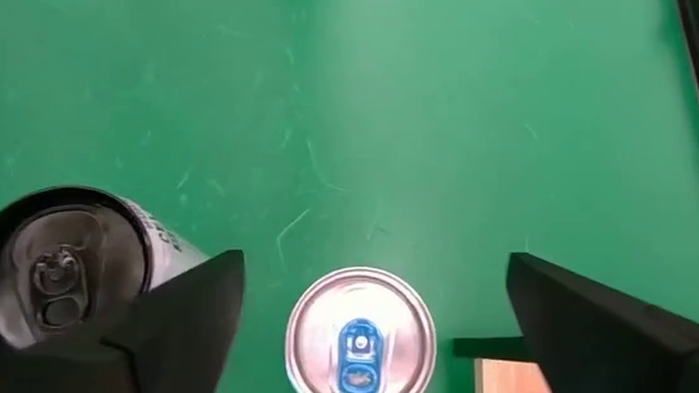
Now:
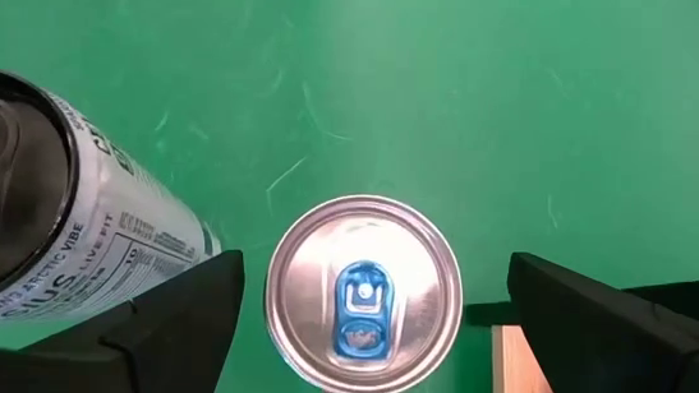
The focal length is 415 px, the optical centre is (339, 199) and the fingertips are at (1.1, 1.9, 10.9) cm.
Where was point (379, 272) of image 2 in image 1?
[371, 327]
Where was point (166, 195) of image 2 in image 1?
[197, 255]
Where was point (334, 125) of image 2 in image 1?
[335, 178]
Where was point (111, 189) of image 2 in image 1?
[171, 270]
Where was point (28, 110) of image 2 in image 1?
[113, 214]
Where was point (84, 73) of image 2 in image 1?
[114, 134]
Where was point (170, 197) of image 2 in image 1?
[198, 253]
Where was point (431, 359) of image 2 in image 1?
out of view
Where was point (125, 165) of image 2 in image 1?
[176, 245]
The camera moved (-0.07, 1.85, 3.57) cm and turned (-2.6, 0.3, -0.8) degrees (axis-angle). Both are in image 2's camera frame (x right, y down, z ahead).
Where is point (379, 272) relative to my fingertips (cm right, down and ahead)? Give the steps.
Match in image 1: (371, 327)
Lens distortion: small
With the camera's turn undone = (371, 327) rotated by (2.6, -0.3, 0.8) degrees = (367, 307)
Disparity in y = 307 − 272 = 35 px
Pixels from centre = 307 − 199 = 108 px
Depth = (focal length × move down − pixels from centre × move ahead) / disparity = (415 × 1.85 − 108 × 3.57) / 35 = (767.75 − 385.56) / 35 = 382.19 / 35 = 10.9 cm
Right of the camera = (x − centre x) × depth / focal length = (379 − 339) × 10.9 / 415 = 1.1 cm
Down from the camera = (y − centre y) × depth / focal length = (272 − 199) × 10.9 / 415 = 1.9 cm
Offset = (right, down, depth) − fingertips = (1.1, 1.9, 10.9) − (1.1, 1.9, 10.9) = (0.0, 0.0, 0.0) cm
Between the fingers? yes
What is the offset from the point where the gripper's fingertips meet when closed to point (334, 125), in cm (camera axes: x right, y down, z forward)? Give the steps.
Match in image 1: (335, 178)
Lens distortion: small
With the camera's turn undone = (335, 178) rotated by (2.6, -0.3, 0.8) degrees = (333, 159)
Disparity in y = 159 − 125 = 34 px
Pixels from centre = 159 − 199 = -40 px
Depth = (focal length × move down − pixels from centre × move ahead) / disparity = (415 × 1.85 − (-40) × 3.57) / 34 = (767.75 − (-142.8)) / 34 = 910.55 / 34 = 26.8 cm
Right of the camera = (x − centre x) × depth / focal length = (334 − 339) × 26.8 / 415 = -0.3 cm
Down from the camera = (y − centre y) × depth / focal length = (125 − 199) × 26.8 / 415 = -4.8 cm
Offset = (right, down, depth) − fingertips = (-0.3, -4.8, 26.8) − (1.1, 1.9, 10.9) = (-1.4, -6.7, 15.9) cm
Between the fingers? no
